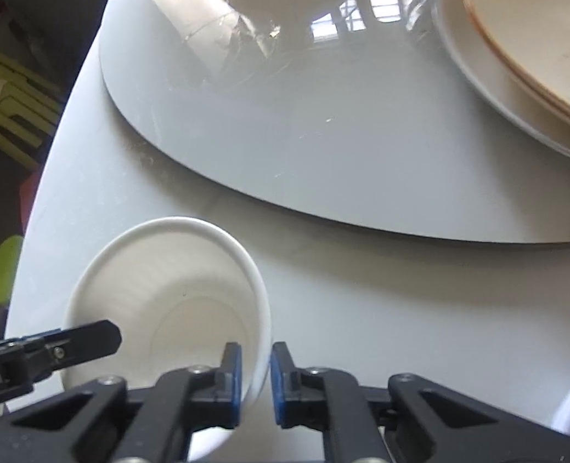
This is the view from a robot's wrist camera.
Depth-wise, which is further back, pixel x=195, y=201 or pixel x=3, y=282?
Pixel x=3, y=282.
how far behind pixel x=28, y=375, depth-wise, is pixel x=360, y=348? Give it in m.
0.085m.
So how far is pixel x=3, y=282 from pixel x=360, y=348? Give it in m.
1.464m.
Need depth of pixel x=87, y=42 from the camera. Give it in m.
1.462m.
